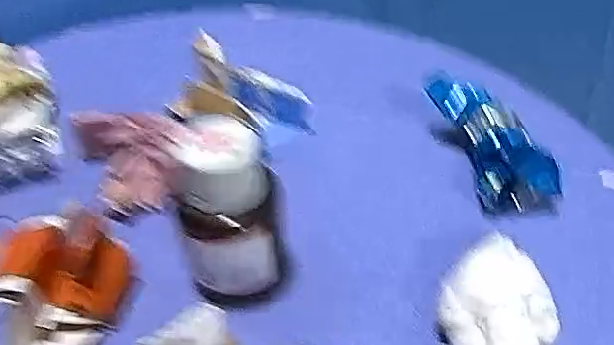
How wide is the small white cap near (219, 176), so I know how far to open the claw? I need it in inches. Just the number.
1.2
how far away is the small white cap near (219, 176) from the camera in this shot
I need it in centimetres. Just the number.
20.8
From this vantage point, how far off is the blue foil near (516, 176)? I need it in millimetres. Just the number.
283
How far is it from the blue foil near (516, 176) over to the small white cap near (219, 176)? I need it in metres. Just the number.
0.142
